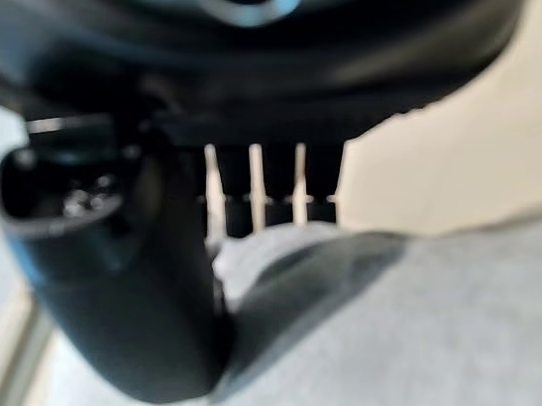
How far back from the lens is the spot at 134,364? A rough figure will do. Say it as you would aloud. Eight centimetres
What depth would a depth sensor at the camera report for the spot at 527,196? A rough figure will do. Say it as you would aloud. Twenty-eight centimetres
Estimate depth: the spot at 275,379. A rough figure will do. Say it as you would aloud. Eight centimetres
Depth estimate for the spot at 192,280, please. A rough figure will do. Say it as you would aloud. Eight centimetres
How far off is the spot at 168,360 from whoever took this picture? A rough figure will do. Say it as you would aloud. Nine centimetres
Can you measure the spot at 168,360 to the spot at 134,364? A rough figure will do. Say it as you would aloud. One centimetre
